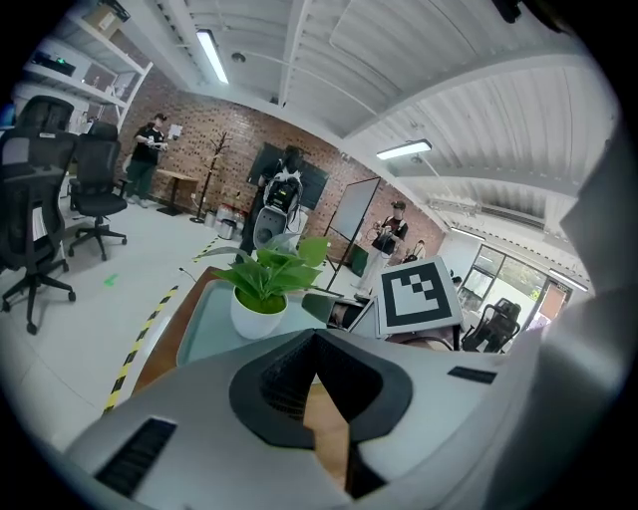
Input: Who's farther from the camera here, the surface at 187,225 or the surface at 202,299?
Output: the surface at 187,225
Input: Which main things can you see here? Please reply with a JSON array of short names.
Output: ["potted plant", "tray", "black-and-white marker", "office chairs", "people", "brick wall", "whiteboard", "coat rack", "ceiling lights", "yellow and black floor tape", "shelves"]
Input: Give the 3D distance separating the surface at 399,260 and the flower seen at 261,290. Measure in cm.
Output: ~521 cm
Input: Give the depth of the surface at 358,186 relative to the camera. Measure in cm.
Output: ~226 cm
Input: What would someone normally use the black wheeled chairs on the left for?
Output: They are for sitting on, usually while working at a desk.
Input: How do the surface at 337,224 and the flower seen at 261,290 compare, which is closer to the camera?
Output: the flower seen at 261,290
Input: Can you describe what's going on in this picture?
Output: A wide fisheye view shows a bright indoor workspace with a brick wall, a white ribbed ceiling and long ceiling lights. A leafy green plant in a white pot sits on a tray in front of the camera, near a black-and-white square marker. Several people are standing further back, and there are black office chairs on the left.
